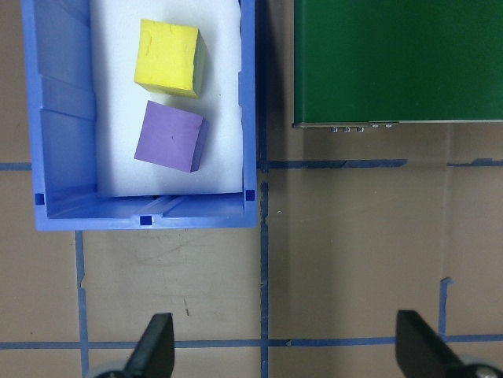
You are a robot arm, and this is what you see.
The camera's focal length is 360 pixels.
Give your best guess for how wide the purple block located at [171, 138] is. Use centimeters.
Maybe 6.1 centimeters.

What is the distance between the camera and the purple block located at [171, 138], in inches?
It's roughly 14.6 inches from the lens.

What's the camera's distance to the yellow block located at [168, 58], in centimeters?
Roughly 36.2 centimeters.

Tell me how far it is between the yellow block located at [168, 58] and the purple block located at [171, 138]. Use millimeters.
Best guess: 78 millimeters.

